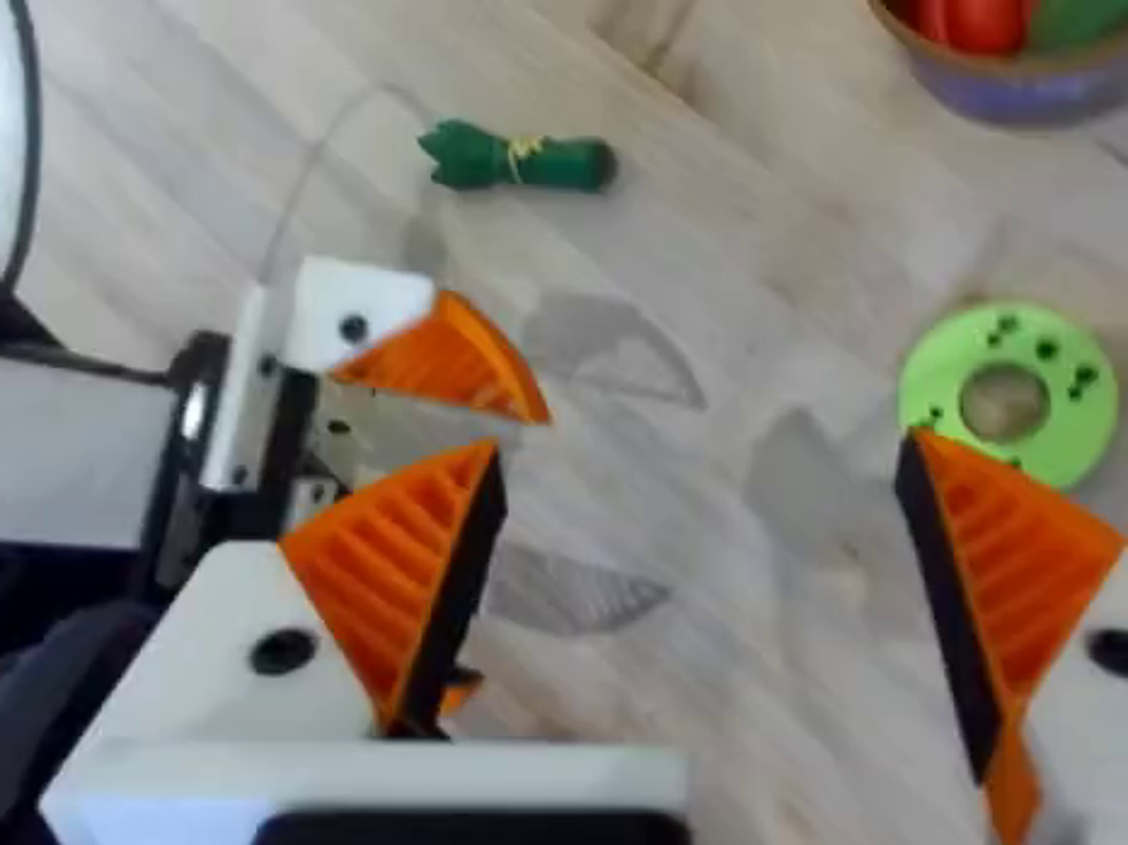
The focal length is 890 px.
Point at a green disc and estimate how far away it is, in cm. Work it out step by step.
Pixel: (1005, 337)
Endpoints: (918, 345), (1115, 424)
Span in the image = √((1115 - 918)² + (424 - 345)²) = 212 px
Actual span ≈ 8.7 cm
Depth = focal length · actual span / span in the image = 890 · 8.7 / 212 = 36.5 cm
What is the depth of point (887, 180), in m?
0.41
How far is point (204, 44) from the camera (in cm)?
53.2
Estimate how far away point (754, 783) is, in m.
0.45
